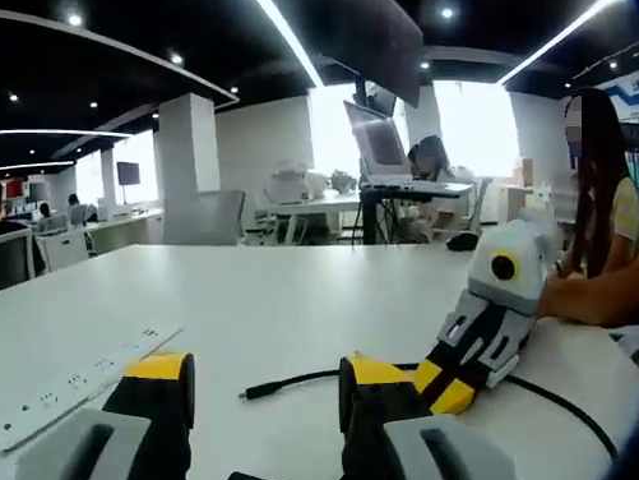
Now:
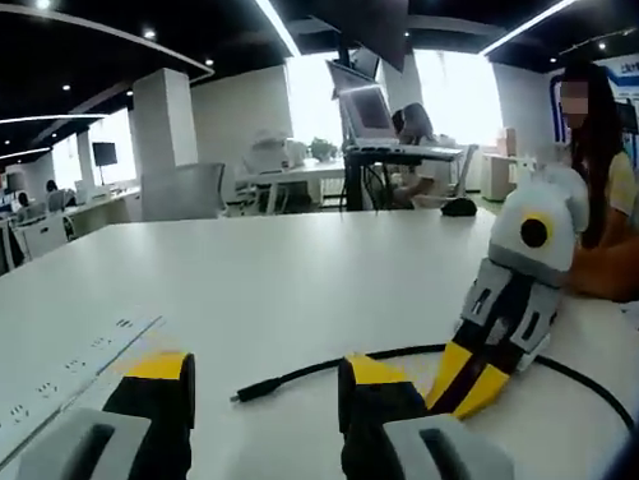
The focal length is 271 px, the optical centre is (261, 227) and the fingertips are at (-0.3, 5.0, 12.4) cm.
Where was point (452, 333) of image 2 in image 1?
[428, 352]
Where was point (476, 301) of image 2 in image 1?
[452, 326]
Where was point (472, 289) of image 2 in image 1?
[450, 315]
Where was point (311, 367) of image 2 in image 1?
[313, 373]
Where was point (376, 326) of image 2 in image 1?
[375, 345]
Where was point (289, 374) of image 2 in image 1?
[294, 378]
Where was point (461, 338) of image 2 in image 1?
[434, 357]
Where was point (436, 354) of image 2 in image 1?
[412, 370]
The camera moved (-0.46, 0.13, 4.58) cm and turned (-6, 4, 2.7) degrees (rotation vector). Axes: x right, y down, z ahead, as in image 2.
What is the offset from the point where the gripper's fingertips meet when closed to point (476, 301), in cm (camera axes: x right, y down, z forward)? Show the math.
Same point in image 1: (452, 326)
Lens distortion: too large to triangulate
Estimated depth: about 14.4 cm
Right of the camera: about 15.6 cm
Down from the camera: about 5.4 cm
From the fingertips = (right, down, depth) - fingertips = (15.6, 5.4, 14.4) - (-0.3, 5.0, 12.4) = (15.9, 0.4, 2.0) cm
Between the fingers? no
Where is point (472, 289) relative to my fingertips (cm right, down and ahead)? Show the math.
Same point in image 1: (450, 315)
Lens distortion: too large to triangulate
Estimated depth: about 15.4 cm
Right of the camera: about 15.9 cm
Down from the camera: about 4.6 cm
From the fingertips = (right, down, depth) - fingertips = (15.9, 4.6, 15.4) - (-0.3, 5.0, 12.4) = (16.2, -0.4, 3.0) cm
Between the fingers? no
